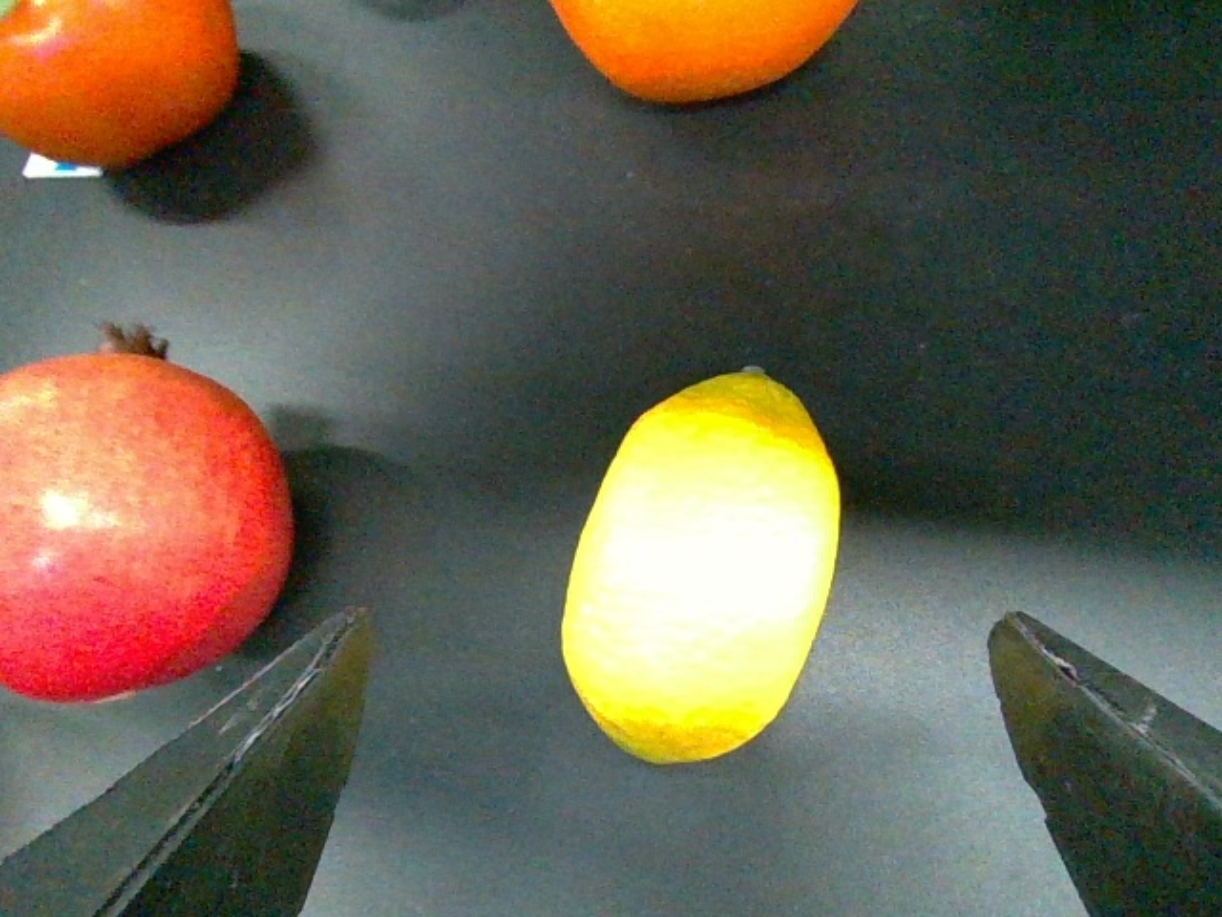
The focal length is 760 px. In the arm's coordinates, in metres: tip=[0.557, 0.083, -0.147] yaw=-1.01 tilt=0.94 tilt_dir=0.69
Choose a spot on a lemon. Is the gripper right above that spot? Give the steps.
Lemon: at (703, 566)
Spot straight below the gripper: (688, 676)
Error right in the image ~ 0.004 m
Error up in the image ~ 0.018 m
Image right, in the arm's axes = (cos(yaw), sin(yaw)) = (cos(-1.01), sin(-1.01)) = (0.532, -0.847)
Image up, in the arm's axes = (-sin(yaw), cos(yaw)) = (0.847, 0.532)
Move = error right * image right + error up * image up = 0.004 * (0.532, -0.847) + 0.018 * (0.847, 0.532) = (0.017, 0.006) m
New position = tip + move = (0.557, 0.083) + (0.017, 0.006) = (0.574, 0.089) m
Length of the move = sqrt(0.017**2 + 0.006**2) = 0.018 m
Lined up (within 0.02 m)? 0.018 < 0.02, so yes
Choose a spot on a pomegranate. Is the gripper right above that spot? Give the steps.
Pomegranate: at (125, 526)
Spot straight below the gripper: (688, 676)
Error right in the image ~ -0.108 m
Error up in the image ~ 0.026 m
Image right, in the arm's axes = (cos(yaw), sin(yaw)) = (cos(-1.01), sin(-1.01)) = (0.532, -0.847)
Image up, in the arm's axes = (-sin(yaw), cos(yaw)) = (0.847, 0.532)
Move = error right * image right + error up * image up = -0.108 * (0.532, -0.847) + 0.026 * (0.847, 0.532) = (-0.035, 0.105) m
New position = tip + move = (0.557, 0.083) + (-0.035, 0.105) = (0.522, 0.188) m
Length of the move = sqrt((-0.035)**2 + 0.105**2) = 0.111 m
Lined up (within 0.02 m)? 0.111 >= 0.02, so no
